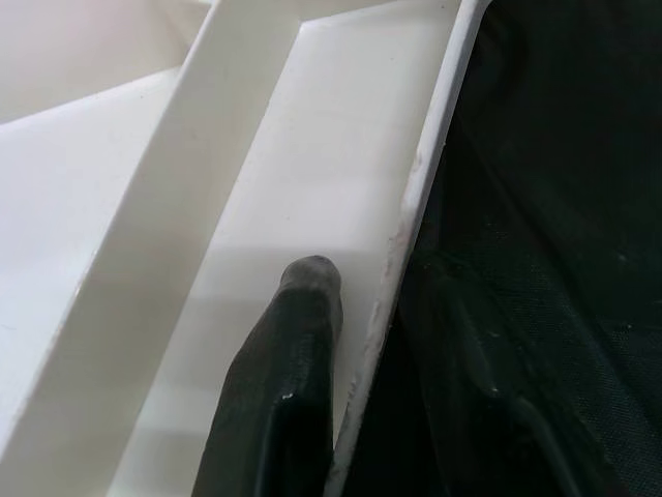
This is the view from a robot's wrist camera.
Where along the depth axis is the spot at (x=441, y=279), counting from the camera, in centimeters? ~7.4 cm
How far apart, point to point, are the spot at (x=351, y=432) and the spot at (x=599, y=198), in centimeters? ~9.4 cm
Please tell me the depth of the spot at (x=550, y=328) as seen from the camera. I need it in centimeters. ~10.3 cm
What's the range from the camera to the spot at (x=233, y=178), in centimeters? ~15.3 cm
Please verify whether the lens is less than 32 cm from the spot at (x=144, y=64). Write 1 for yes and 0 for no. 1
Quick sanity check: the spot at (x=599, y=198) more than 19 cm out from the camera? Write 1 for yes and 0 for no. 0
